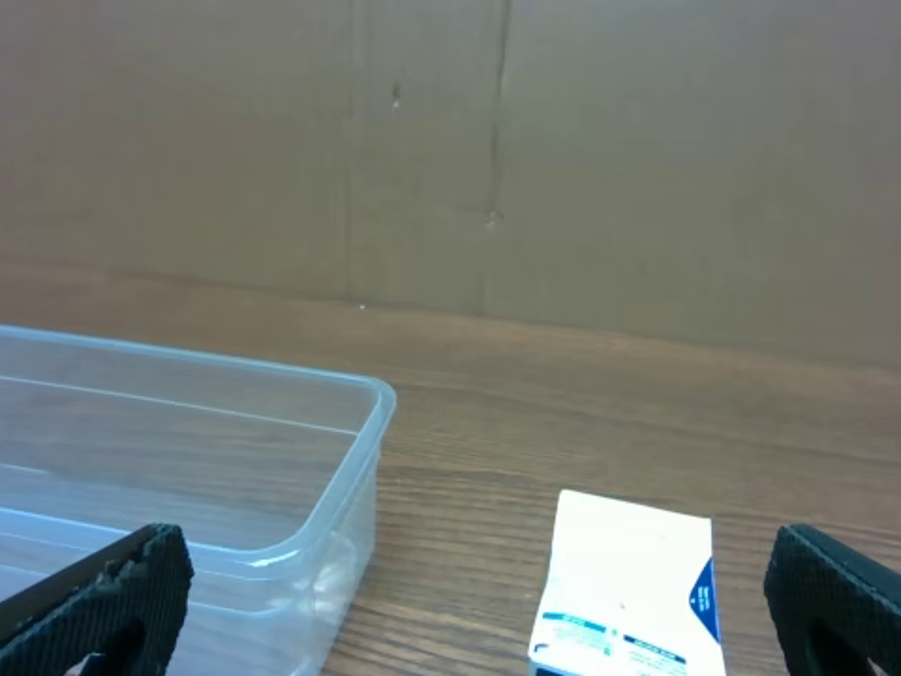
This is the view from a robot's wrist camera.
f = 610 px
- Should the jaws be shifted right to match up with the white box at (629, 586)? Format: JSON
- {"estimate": true}
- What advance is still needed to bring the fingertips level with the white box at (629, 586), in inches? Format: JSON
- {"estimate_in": 5.4}
